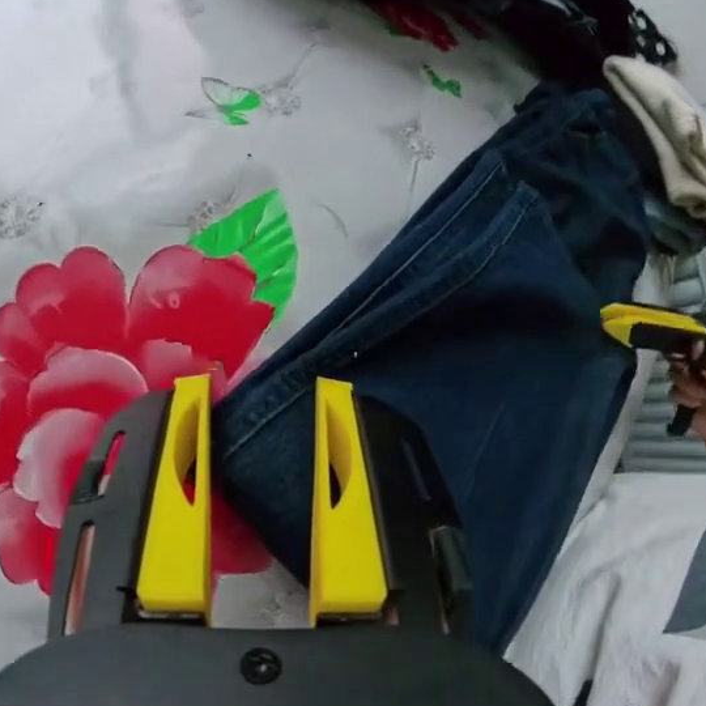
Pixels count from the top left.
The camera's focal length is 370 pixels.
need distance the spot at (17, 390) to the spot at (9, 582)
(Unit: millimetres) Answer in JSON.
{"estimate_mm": 96}

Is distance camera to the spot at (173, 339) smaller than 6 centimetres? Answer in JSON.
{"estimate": false}

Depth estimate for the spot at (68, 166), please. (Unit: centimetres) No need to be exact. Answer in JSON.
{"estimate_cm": 14}

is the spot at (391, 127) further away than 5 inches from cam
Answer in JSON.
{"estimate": true}

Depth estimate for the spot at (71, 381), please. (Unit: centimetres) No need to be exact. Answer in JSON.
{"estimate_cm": 13}

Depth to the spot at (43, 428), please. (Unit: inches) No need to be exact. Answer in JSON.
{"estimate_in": 5}

